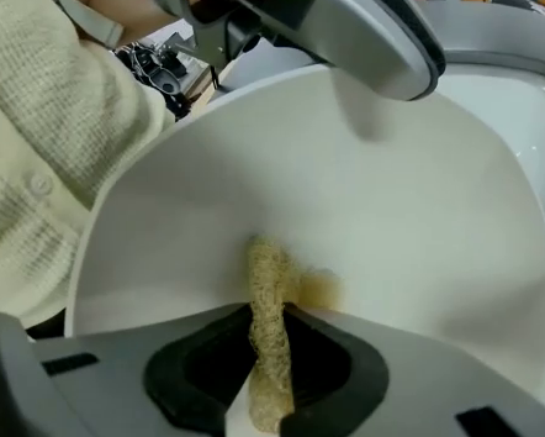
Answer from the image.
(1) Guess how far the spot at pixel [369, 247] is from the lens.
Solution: 5.2 in
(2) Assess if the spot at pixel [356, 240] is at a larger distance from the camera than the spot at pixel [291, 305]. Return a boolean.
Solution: true
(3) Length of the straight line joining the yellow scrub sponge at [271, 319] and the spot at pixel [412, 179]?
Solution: 5.1 in
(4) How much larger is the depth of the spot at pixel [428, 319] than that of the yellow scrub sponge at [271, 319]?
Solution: 1.1 in
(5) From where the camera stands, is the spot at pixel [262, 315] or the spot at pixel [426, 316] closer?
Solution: the spot at pixel [262, 315]
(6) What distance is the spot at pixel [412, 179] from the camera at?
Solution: 4.3 in
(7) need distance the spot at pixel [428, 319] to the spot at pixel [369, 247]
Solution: 3.6 in
